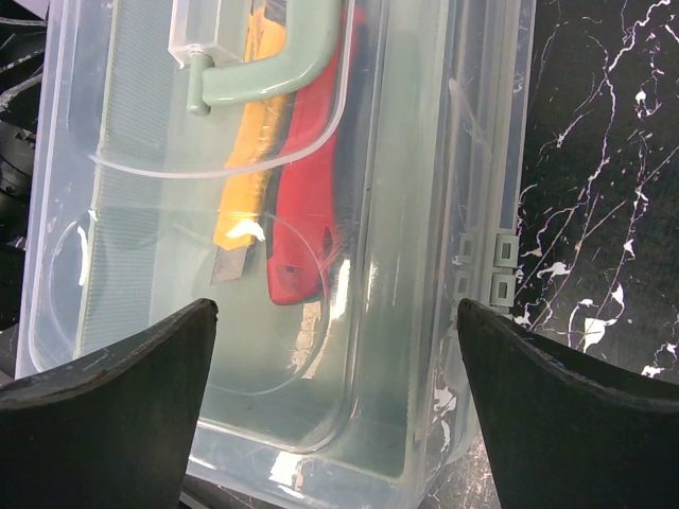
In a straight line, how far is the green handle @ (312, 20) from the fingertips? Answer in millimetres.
Around 101 mm
